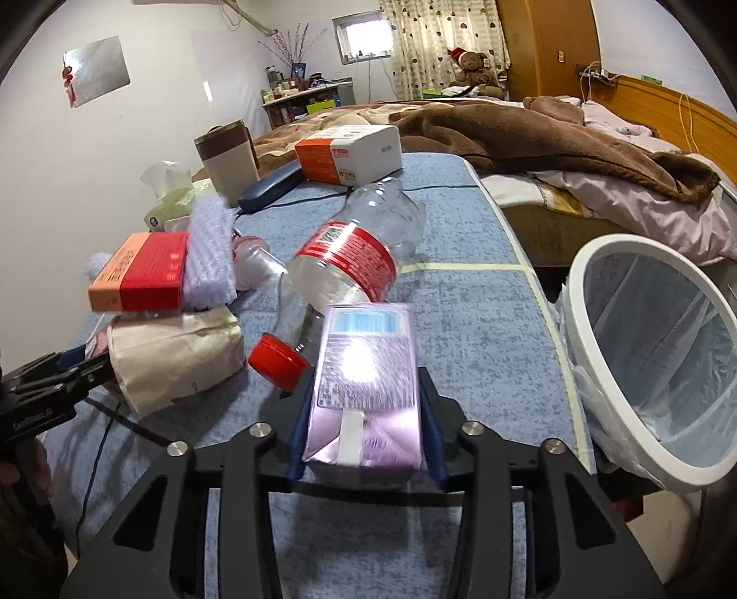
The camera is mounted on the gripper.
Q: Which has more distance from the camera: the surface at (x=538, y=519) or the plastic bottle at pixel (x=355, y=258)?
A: the plastic bottle at pixel (x=355, y=258)
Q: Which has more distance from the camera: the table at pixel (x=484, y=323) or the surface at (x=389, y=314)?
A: the table at pixel (x=484, y=323)
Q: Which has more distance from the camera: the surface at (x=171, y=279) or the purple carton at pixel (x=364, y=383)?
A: the surface at (x=171, y=279)
